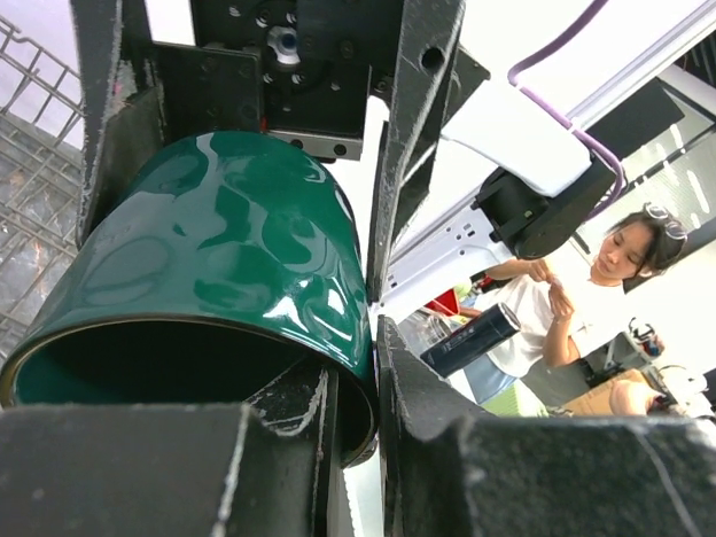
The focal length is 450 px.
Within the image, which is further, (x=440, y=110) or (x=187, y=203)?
(x=440, y=110)

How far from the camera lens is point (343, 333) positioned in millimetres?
103

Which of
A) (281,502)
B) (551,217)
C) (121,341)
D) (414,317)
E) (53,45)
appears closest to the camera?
(281,502)

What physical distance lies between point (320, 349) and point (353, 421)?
3.2 cm

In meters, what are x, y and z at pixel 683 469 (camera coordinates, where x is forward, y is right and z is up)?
(0.031, 0.023, -0.014)

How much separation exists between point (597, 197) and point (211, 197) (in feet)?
1.354

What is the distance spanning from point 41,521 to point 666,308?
16.035 ft

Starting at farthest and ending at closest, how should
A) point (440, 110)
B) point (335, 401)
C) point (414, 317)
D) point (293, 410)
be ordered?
point (414, 317) → point (440, 110) → point (335, 401) → point (293, 410)

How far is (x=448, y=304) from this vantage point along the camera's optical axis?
1.100 meters

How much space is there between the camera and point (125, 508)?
0.100 feet

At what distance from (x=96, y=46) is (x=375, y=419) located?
0.148 meters

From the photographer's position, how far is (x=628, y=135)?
853mm

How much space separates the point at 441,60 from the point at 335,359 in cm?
10.8

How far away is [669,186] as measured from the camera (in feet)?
13.584

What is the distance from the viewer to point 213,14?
0.179 meters

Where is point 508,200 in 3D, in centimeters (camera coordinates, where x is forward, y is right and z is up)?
(46.8, 15.8, 7.2)

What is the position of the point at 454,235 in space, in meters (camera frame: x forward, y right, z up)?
(0.495, 0.107, 0.036)

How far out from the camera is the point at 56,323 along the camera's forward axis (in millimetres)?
87

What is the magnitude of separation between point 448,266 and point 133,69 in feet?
1.253

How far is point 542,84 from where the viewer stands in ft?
2.512

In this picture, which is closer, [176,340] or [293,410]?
[293,410]

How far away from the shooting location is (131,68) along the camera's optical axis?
0.157 meters

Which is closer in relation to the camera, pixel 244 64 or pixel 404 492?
pixel 404 492
